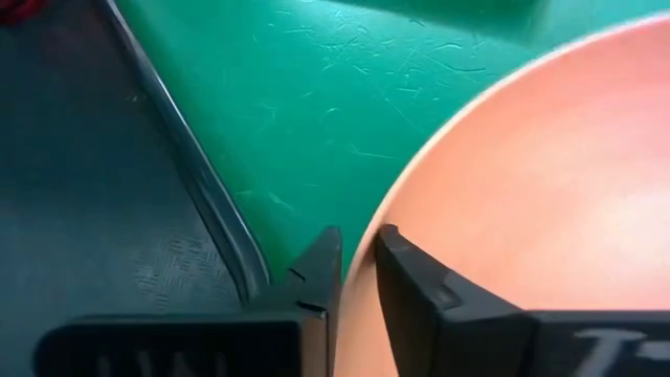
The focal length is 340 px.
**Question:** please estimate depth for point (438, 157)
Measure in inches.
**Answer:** 4.2in

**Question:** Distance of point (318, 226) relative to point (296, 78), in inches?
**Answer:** 3.0in

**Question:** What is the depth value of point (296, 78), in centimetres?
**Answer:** 17.1cm

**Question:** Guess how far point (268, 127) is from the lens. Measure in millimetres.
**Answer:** 165mm

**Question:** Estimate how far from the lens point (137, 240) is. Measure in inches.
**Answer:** 6.3in

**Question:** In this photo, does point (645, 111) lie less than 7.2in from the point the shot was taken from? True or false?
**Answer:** True

